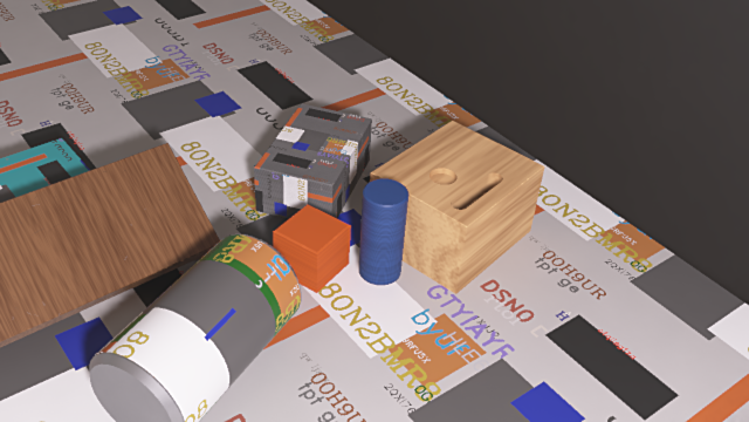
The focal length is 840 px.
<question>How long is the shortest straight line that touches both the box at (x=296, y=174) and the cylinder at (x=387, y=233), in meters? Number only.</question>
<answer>0.04</answer>
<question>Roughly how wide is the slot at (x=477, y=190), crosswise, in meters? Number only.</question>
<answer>0.01</answer>
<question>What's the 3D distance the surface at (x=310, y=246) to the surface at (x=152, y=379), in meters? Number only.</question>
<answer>0.15</answer>
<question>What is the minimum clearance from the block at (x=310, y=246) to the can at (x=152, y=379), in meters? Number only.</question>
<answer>0.03</answer>
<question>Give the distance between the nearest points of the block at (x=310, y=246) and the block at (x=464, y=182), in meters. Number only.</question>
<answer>0.03</answer>
